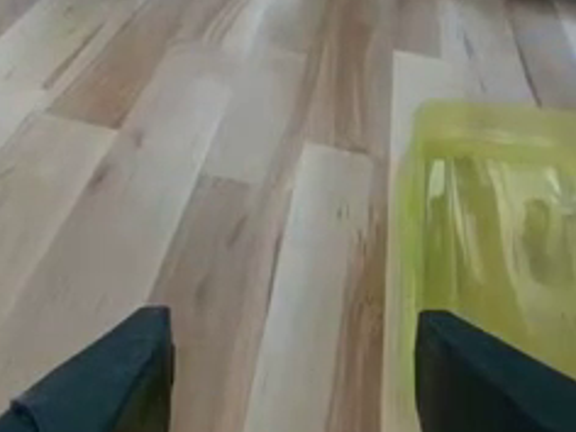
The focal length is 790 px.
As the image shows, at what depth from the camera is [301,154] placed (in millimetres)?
389

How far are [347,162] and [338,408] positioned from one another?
0.523 ft

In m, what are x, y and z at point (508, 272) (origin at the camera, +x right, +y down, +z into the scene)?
(0.092, 0.024, 0.340)

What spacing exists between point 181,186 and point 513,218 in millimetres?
155

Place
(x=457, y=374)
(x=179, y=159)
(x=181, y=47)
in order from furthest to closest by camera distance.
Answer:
1. (x=181, y=47)
2. (x=179, y=159)
3. (x=457, y=374)

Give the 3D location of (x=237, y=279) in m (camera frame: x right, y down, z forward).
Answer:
(-0.020, 0.024, 0.302)

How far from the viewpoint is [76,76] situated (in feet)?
1.34

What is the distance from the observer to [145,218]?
1.052 ft

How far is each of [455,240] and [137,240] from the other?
139mm

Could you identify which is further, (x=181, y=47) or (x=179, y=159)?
(x=181, y=47)

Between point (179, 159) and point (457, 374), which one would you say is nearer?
point (457, 374)

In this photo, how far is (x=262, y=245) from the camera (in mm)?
323

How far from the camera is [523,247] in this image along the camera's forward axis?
1.173 ft

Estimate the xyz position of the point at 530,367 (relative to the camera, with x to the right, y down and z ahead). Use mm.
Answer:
(26, 17, 89)

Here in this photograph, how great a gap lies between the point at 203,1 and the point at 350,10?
105mm

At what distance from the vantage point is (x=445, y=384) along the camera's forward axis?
0.09 metres

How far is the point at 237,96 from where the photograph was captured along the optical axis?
0.42 meters

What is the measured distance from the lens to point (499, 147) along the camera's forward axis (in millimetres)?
429

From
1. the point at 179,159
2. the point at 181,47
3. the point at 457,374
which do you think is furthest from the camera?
the point at 181,47

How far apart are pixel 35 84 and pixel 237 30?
14.7cm

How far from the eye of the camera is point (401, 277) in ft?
1.06

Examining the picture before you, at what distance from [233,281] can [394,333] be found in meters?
0.06
